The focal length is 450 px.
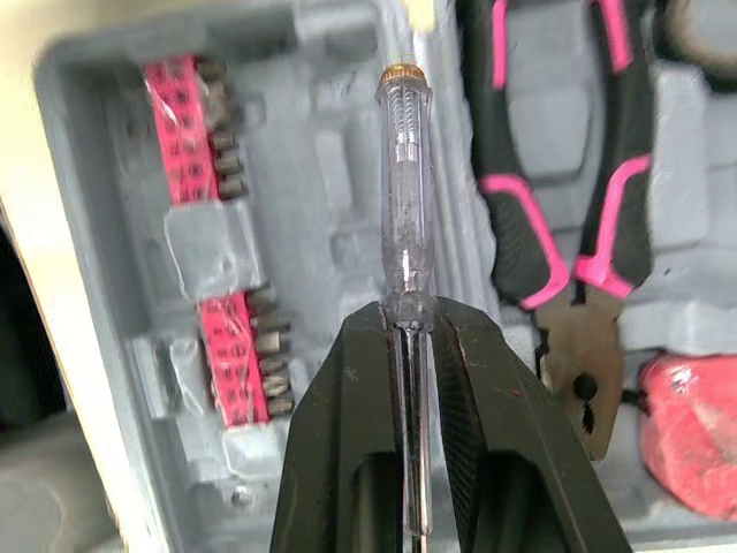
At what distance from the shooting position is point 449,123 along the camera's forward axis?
0.450 ft

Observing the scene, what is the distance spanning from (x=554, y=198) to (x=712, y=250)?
5.3cm

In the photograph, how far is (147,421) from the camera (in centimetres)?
16.3

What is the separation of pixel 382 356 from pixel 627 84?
0.386ft

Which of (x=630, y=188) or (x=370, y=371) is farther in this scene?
(x=630, y=188)

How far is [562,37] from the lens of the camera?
0.136 m

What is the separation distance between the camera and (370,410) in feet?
0.207

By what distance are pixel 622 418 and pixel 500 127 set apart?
10.7 cm

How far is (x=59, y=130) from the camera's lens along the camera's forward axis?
144mm

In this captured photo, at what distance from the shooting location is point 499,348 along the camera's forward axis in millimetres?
74

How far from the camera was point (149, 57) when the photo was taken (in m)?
0.141

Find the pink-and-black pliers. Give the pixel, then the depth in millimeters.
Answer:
(513, 230), 141 millimeters

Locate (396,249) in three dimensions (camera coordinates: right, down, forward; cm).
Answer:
(0.5, -0.6, 10.1)

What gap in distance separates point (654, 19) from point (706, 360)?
0.107 m

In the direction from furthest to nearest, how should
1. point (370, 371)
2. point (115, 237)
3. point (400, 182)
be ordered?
point (115, 237) > point (400, 182) > point (370, 371)

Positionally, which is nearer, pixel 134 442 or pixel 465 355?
pixel 465 355

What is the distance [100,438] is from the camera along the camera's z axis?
0.598 feet

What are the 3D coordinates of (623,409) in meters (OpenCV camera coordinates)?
(0.087, 0.046, 0.154)

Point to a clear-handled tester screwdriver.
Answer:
(405, 195)
